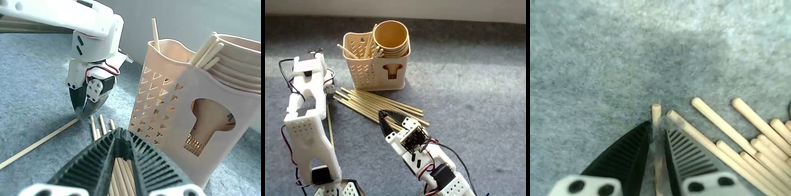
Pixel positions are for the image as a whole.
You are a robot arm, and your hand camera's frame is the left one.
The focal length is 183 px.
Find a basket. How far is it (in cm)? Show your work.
Pixel: (171, 106)
Endpoints: (140, 81), (234, 144)
Size in pixels = √((234 − 140)² + (144 − 81)²) = 113 px
Real size ≈ 13.4 cm
Depth = focal length × real size / size in pixels = 183 × 13.4 / 113 = 21.7 cm
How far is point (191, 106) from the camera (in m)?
0.213
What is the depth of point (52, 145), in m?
0.258
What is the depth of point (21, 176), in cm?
21.3
